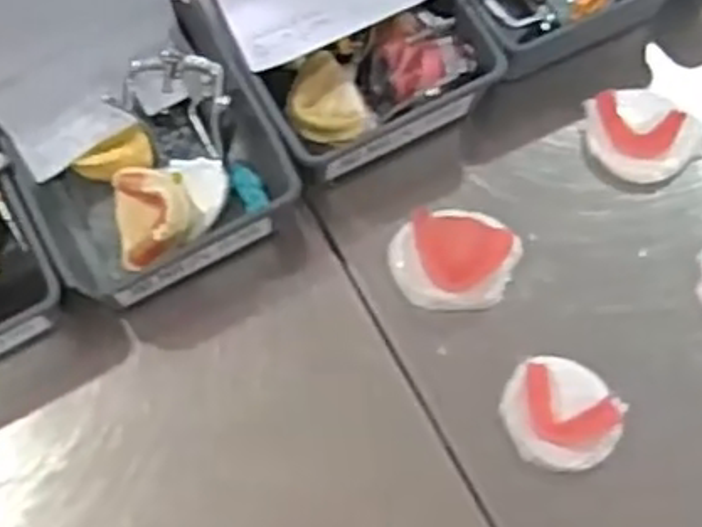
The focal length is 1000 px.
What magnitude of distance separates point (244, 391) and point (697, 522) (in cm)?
29.0

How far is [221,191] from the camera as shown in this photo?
672 mm

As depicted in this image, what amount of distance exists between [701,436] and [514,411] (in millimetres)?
120

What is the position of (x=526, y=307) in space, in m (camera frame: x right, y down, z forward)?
(0.116, 0.029, 0.683)

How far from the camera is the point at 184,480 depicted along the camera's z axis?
0.641 meters

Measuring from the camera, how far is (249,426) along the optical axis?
0.643 meters

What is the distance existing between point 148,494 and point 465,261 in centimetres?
25.2

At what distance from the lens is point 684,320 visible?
2.217 ft

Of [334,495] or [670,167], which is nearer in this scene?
[334,495]

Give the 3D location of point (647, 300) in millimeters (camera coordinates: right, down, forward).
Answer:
(194, 24, 679)

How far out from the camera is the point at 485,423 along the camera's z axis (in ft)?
2.150

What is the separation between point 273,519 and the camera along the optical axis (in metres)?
0.629

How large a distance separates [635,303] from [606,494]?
12.4cm

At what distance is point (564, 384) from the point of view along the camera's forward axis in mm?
652

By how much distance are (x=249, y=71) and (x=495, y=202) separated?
19.3 cm

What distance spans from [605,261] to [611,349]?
0.192ft

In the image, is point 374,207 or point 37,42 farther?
point 374,207

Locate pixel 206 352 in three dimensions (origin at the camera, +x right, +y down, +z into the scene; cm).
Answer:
(-9.6, 5.9, 66.3)

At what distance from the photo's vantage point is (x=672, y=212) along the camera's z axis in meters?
0.700

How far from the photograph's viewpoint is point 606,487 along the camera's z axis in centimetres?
64.7
